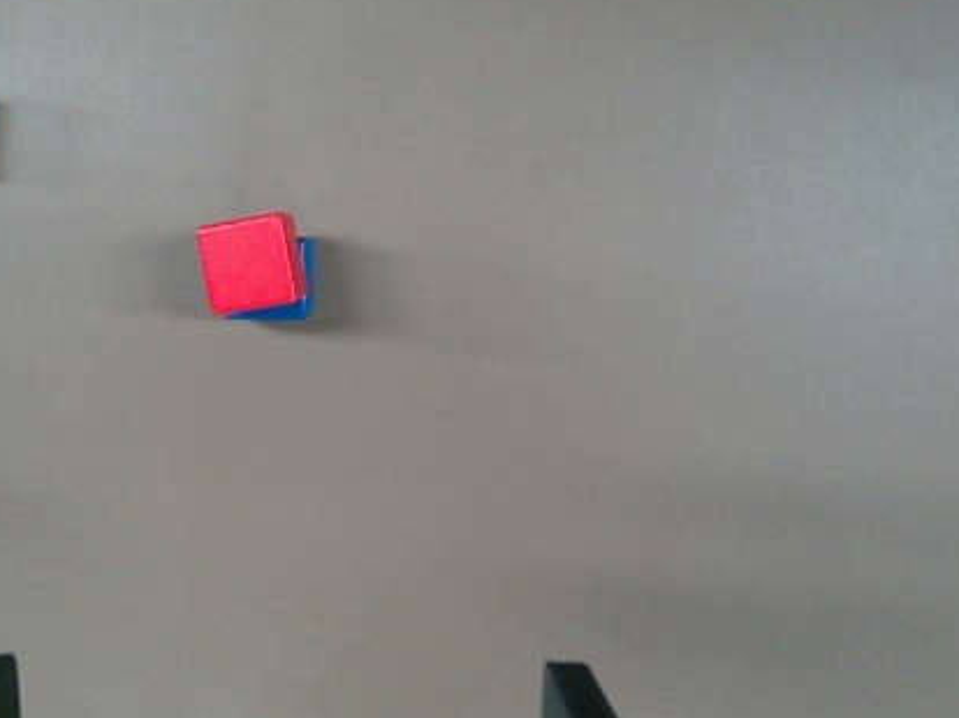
Operator: I'm curious how wide the red block is. Answer in a sentence.
Robot: Side to side, the width of the red block is about 2.1 in.
Operator: Distance of the red block from the lens? Answer in a sentence.
Robot: The red block is at a depth of 19.2 in.
